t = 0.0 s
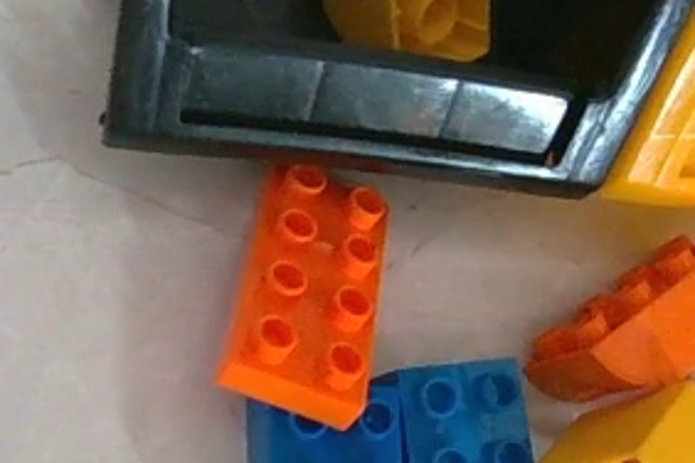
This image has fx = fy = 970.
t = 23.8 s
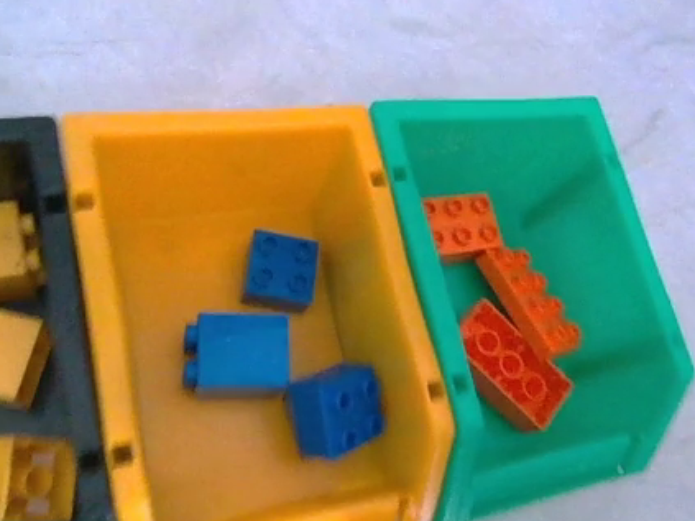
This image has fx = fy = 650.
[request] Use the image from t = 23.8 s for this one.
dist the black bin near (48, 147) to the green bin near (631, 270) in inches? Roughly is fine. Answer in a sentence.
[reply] I'd say 10 inches.
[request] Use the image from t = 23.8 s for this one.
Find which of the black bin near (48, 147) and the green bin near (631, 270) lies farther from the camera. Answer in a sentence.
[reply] I'd go with the green bin.
